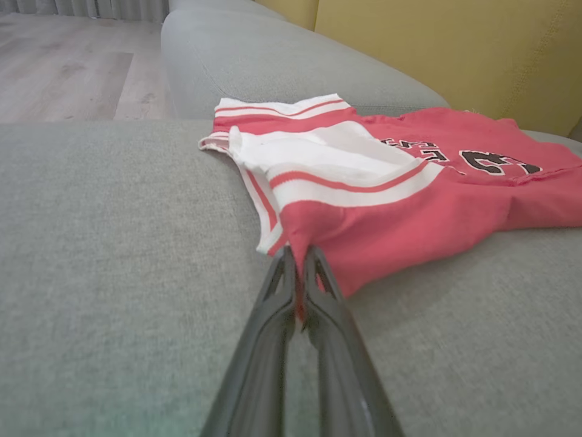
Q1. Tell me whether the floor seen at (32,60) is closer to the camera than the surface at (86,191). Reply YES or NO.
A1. NO.

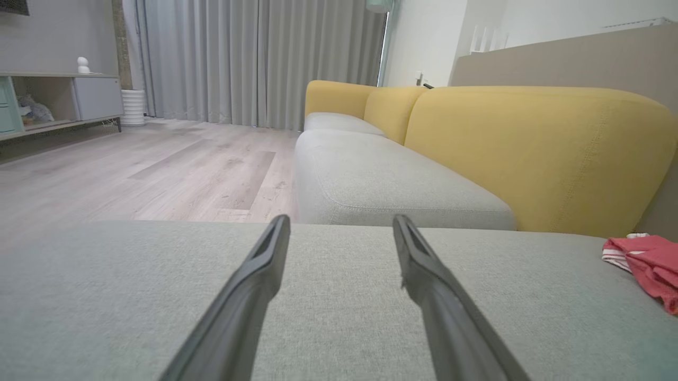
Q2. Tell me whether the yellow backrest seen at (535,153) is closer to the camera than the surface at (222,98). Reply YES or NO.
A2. YES.

